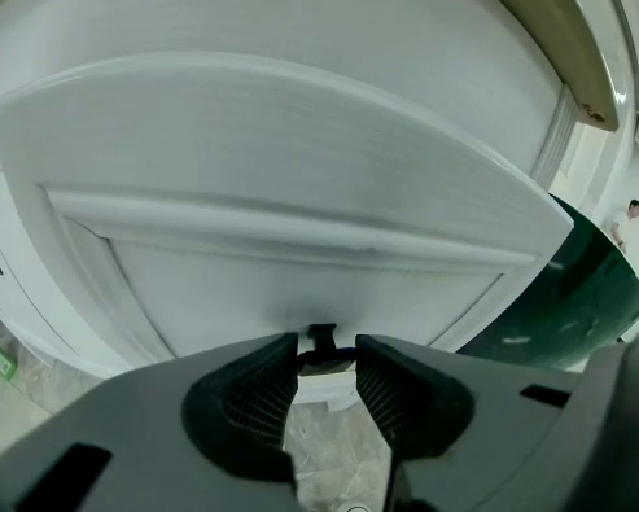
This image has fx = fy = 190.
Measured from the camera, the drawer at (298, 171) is 52 millimetres away.
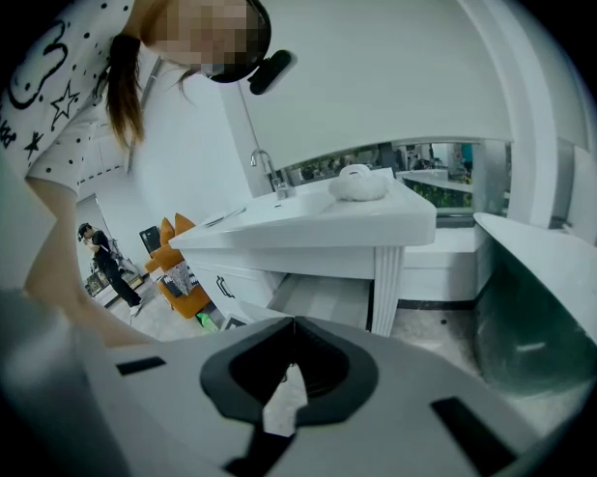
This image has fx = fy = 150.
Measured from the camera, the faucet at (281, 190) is 704 millimetres away.
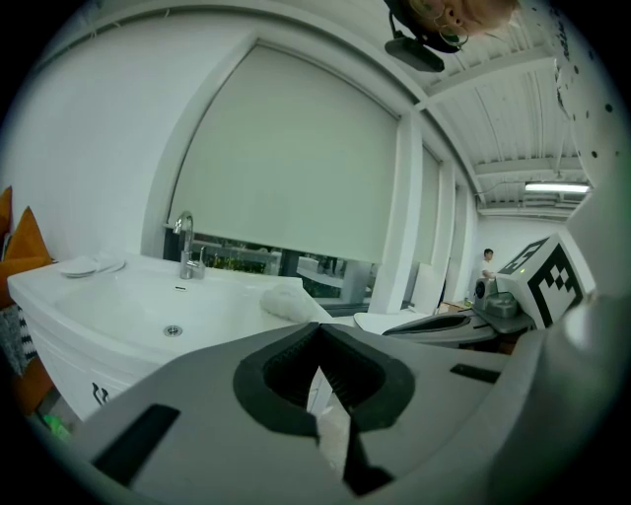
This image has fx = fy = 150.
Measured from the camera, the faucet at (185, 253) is 455 millimetres away.
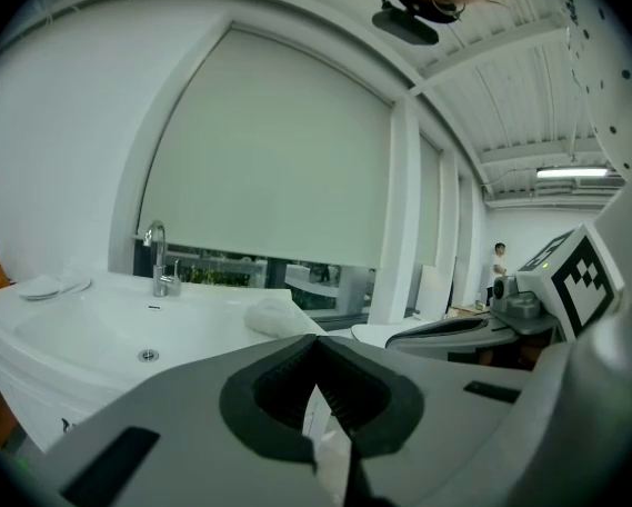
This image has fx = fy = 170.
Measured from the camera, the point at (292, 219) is 902 millimetres away.
